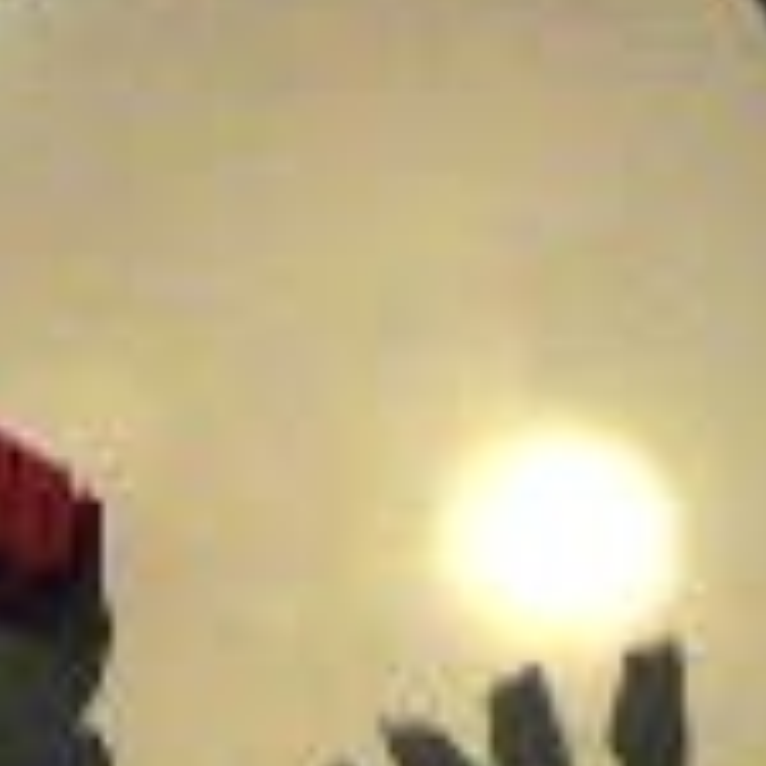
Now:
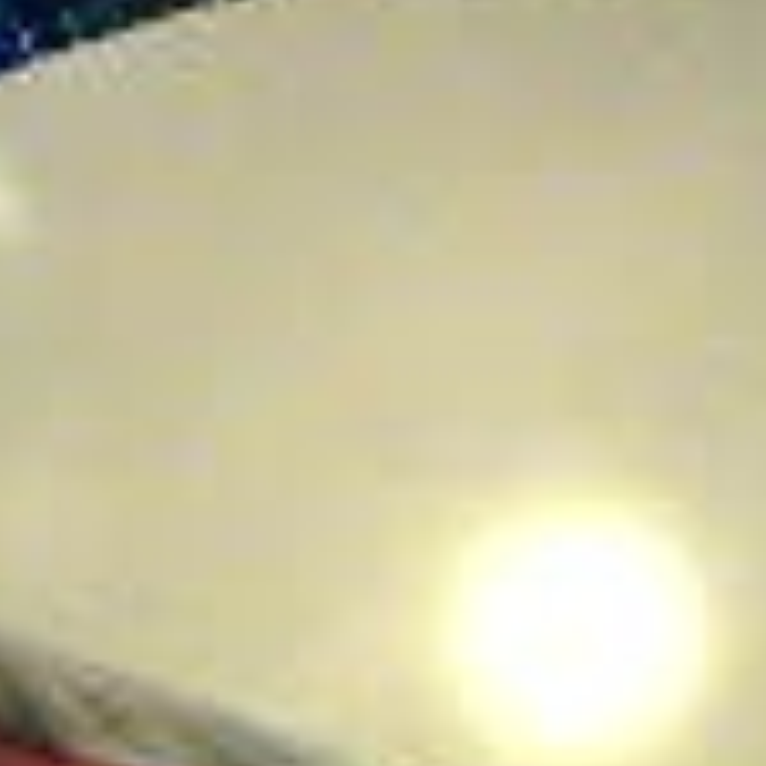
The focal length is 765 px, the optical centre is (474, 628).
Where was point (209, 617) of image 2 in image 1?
out of view
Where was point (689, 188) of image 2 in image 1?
out of view
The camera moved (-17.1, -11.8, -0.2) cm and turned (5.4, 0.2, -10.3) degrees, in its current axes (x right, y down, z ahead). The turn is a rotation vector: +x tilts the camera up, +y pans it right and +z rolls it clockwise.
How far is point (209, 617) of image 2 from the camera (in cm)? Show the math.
In image 1: out of view, so can't triangulate
Estimated depth ~ 30.8 cm
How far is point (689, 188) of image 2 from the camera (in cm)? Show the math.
In image 1: out of view, so can't triangulate
Estimated depth ~ 35.5 cm
